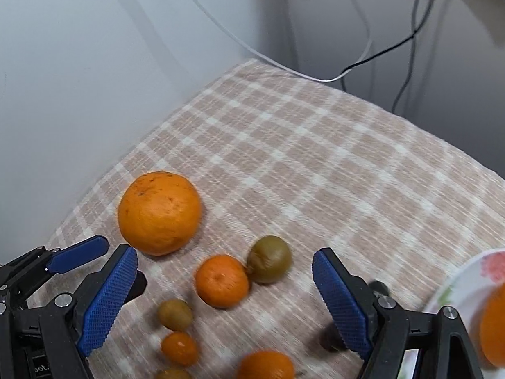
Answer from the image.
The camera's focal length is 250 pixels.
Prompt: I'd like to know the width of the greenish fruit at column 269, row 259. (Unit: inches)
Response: 1.4

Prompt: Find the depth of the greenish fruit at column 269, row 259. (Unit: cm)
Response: 16.1

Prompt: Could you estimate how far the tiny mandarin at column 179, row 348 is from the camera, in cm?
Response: 14.5

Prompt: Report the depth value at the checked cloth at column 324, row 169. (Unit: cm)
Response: 21.5

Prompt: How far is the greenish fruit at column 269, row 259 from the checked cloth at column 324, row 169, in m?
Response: 0.102

